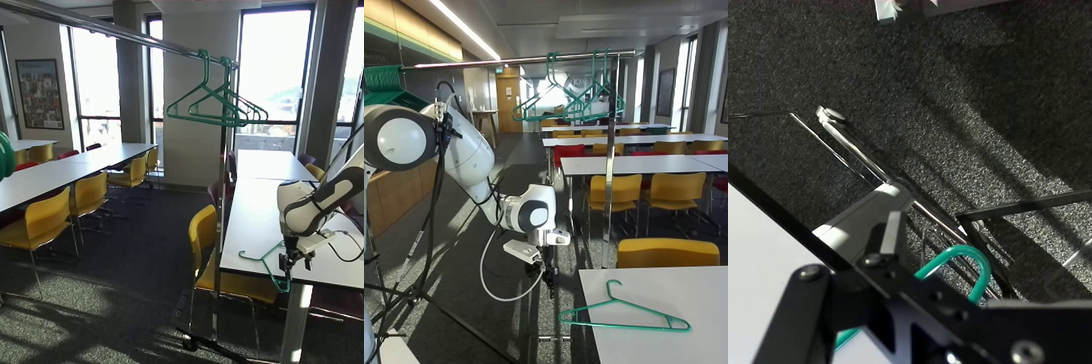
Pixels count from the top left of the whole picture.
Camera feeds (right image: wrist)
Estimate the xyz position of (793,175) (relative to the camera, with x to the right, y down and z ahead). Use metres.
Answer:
(-0.376, -0.021, 1.143)

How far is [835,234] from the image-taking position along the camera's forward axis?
0.52 metres

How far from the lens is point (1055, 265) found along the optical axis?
3.336ft

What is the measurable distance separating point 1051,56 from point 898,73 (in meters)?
0.43

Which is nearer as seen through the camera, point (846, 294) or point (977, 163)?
point (846, 294)

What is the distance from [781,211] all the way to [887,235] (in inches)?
9.43

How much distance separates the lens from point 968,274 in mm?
1086

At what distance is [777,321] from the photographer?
91 mm

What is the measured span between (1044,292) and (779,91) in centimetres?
102.8

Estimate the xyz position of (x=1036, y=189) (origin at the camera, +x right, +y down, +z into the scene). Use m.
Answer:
(0.367, 0.021, 0.985)

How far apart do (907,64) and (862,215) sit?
0.56 metres

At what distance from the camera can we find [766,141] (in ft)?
3.74

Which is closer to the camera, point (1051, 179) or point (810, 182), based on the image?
point (1051, 179)

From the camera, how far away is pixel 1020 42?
0.92m

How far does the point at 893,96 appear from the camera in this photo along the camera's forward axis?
1.02 meters

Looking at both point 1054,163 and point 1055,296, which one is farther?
point 1055,296

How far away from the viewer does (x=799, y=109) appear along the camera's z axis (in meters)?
1.10
